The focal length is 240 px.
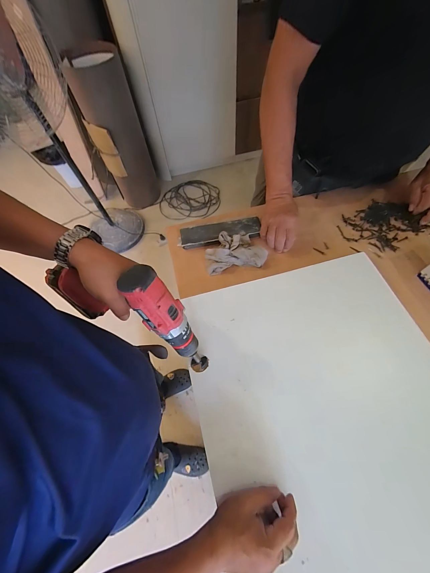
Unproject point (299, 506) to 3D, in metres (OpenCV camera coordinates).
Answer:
(0.133, 0.346, 0.377)

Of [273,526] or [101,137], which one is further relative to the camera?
[101,137]

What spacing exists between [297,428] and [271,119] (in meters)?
0.644

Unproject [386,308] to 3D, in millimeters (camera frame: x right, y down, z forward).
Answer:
(376, 47, 527)

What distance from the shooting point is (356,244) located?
0.616m

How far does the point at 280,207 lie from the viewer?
591 mm

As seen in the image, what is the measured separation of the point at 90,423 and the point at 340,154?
75.7 centimetres

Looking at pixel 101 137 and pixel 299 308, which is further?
pixel 101 137

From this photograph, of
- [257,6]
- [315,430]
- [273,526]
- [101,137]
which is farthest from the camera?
[101,137]

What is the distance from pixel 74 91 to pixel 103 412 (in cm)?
170.7

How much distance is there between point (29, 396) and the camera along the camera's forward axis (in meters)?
0.190

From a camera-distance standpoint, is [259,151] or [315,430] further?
[259,151]

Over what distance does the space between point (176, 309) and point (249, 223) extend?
1.284ft

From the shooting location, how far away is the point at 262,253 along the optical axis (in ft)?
1.913

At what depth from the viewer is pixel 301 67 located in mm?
466

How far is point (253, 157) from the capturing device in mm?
1959

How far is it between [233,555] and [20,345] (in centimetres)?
35.5

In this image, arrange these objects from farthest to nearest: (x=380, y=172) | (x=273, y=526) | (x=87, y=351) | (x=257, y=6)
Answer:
(x=257, y=6) > (x=380, y=172) > (x=273, y=526) > (x=87, y=351)

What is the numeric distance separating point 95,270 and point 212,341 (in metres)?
0.282

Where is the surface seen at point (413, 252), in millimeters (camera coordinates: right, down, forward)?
(486, -82, 587)

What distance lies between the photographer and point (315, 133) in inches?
24.57

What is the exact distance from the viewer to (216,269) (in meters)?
0.585

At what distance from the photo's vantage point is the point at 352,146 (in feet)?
1.995
